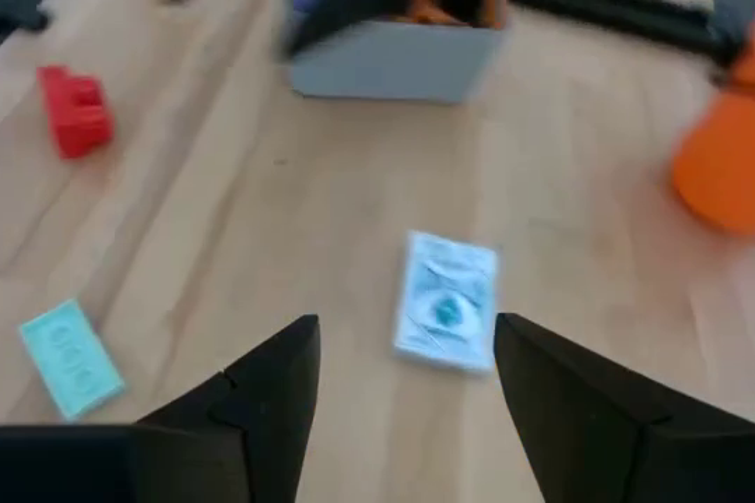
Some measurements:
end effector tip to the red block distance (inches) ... 12.7
